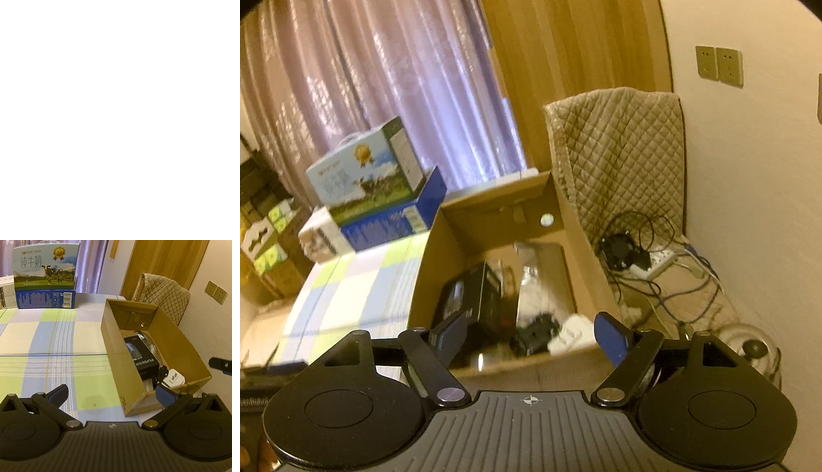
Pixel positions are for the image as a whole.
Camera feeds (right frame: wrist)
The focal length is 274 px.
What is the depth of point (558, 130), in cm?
66.5
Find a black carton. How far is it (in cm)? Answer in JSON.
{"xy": [472, 294], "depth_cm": 33.1}
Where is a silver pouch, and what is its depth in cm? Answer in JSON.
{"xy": [541, 276], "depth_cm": 39.5}
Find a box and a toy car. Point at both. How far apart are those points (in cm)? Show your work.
Box: at (429, 262), depth ≈ 37.6 cm
Toy car: at (537, 332), depth ≈ 33.1 cm
Gap in the image plane ≈ 17.6 cm
Depth gap = 37.6 - 33.1 = 4.5 cm
Straight-line distance = √(gap in the image plane² + depth gap²) = √(17.6² + 4.5²) = 18.2 cm
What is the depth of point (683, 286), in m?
0.727
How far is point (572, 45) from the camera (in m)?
0.571
